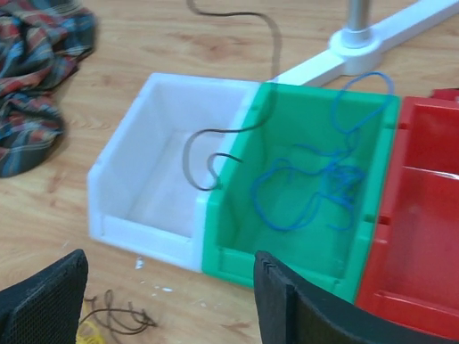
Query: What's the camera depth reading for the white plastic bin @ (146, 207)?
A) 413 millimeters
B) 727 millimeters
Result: A) 413 millimeters
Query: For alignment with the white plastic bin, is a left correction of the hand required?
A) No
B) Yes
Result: B) Yes
